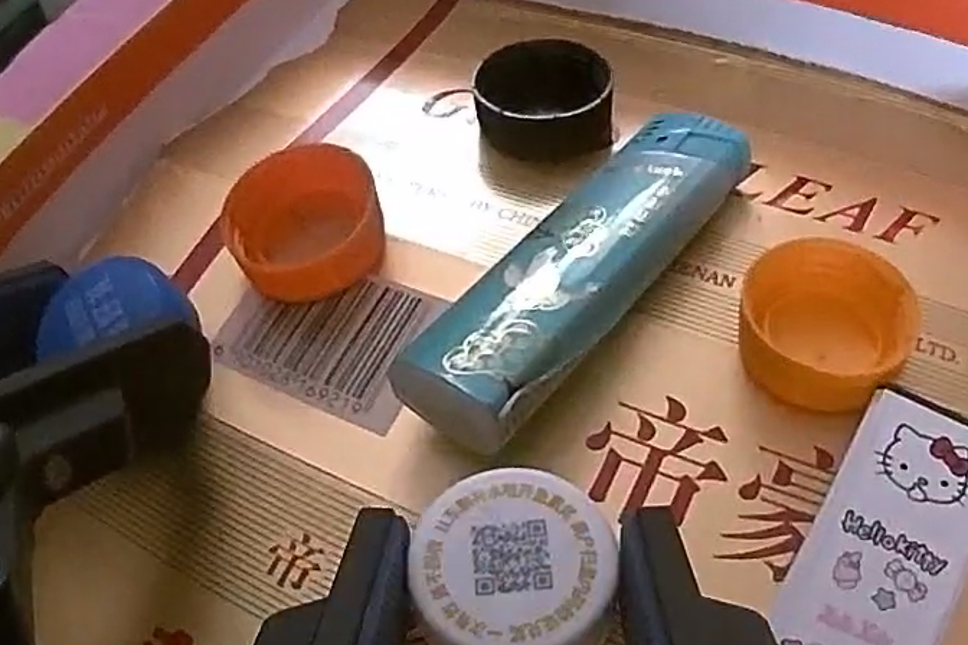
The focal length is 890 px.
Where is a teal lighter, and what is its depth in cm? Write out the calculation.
Pixel: (575, 278)
Endpoints: (533, 231), (625, 318)
Apparent size = √((625 - 533)² + (318 - 231)²) = 127 px
Real size ≈ 2.2 cm
Distance from the camera = focal length × real size / apparent size = 890 × 2.2 / 127 = 15.4 cm
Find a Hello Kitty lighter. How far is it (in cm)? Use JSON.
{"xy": [892, 555], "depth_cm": 11.3}
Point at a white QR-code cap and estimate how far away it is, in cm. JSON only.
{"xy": [513, 576], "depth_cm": 11.5}
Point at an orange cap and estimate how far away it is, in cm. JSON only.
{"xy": [304, 223], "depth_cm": 16.7}
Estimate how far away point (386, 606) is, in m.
0.099
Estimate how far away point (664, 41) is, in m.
0.207
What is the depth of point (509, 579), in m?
0.115
